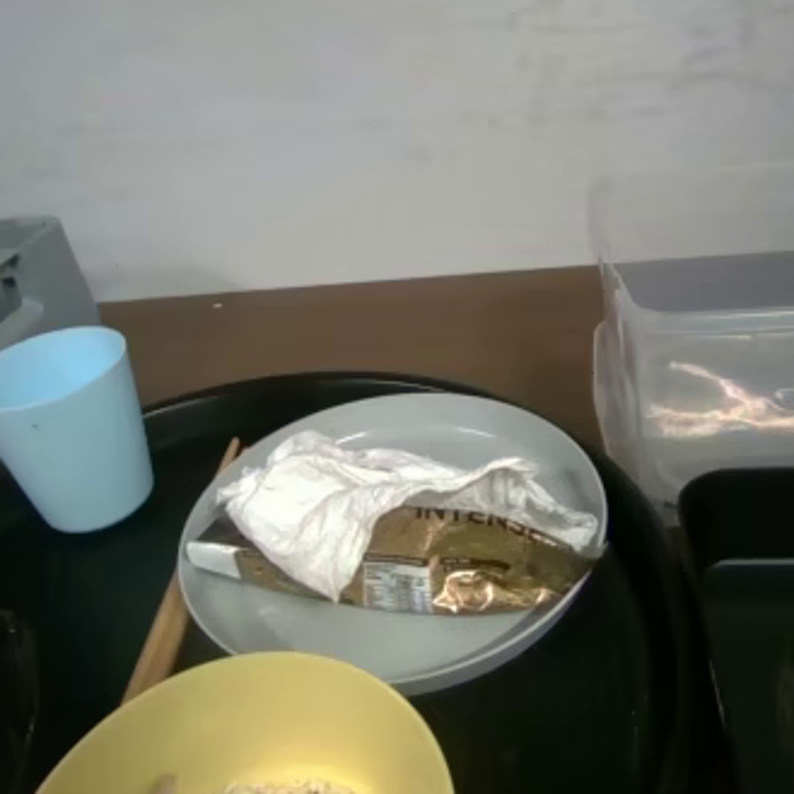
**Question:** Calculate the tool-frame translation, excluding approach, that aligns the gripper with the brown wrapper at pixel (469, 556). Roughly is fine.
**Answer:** right by 2 centimeters, then down by 13 centimeters

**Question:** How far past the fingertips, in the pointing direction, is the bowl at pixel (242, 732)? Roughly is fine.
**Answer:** about 11 centimeters

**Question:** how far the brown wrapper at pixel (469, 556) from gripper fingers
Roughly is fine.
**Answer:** about 22 centimeters

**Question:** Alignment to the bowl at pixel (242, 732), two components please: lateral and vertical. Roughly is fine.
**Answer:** left by 5 centimeters, then down by 14 centimeters

